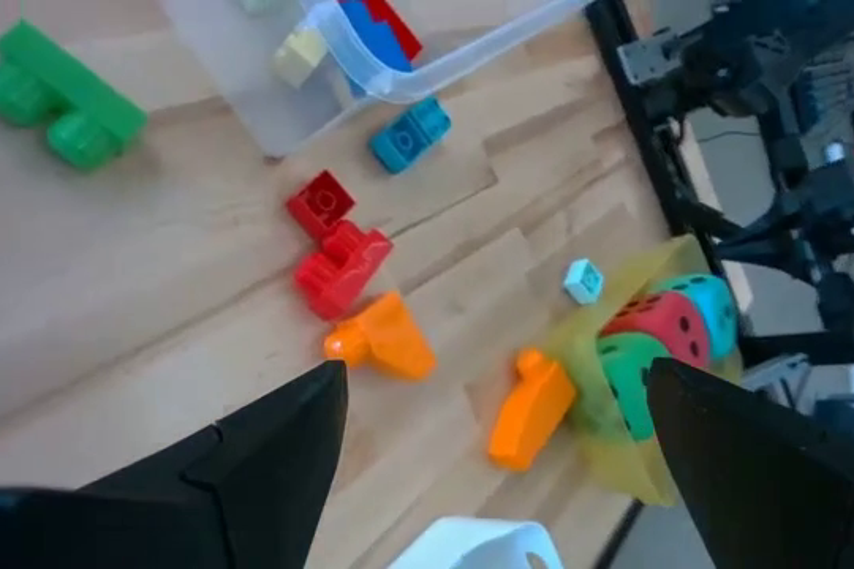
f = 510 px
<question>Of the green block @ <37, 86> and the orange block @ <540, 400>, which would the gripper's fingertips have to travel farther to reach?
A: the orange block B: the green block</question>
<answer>A</answer>
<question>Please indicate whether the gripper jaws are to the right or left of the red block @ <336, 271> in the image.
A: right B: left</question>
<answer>A</answer>
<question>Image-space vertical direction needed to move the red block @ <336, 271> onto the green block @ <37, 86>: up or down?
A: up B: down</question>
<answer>A</answer>
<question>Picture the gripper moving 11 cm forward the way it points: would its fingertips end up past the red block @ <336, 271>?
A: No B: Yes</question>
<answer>A</answer>
